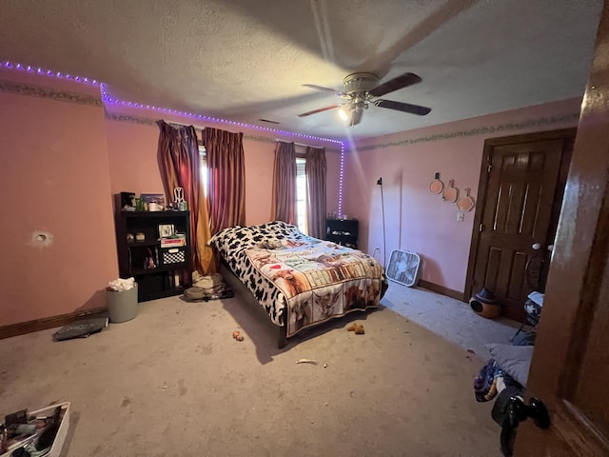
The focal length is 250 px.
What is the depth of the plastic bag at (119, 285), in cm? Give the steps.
Edge pixels: (107, 286), (135, 284)
Actual span ≈ 31.2 cm
Span in pixels = √((135 − 107)² + (286 − 284)²) = 28 px
Distance = focal length × actual span / span in pixels = 250 × 31.2 / 28 = 278.6 cm
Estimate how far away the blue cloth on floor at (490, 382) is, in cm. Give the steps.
Edge pixels: (489, 360), (520, 389)
Actual span ≈ 25.1 cm
Span in pixels = √((520 − 489)² + (389 − 360)²) = 42 px
Distance = focal length × actual span / span in pixels = 250 × 25.1 / 42 = 149.4 cm
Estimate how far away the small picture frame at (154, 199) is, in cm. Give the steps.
Edge pixels: (139, 197), (164, 199)
Actual span ≈ 32.6 cm
Span in pixels = √((164 − 139)² + (199 − 197)²) = 25 px
Distance = focal length × actual span / span in pixels = 250 × 32.6 / 25 = 326.0 cm
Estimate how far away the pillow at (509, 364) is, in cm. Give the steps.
Edge pixels: (486, 347), (534, 347)
Actual span ≈ 25.9 cm
Span in pixels = 534 − 486 = 48 px
Distance = focal length × actual span / span in pixels = 250 × 25.9 / 48 = 134.9 cm
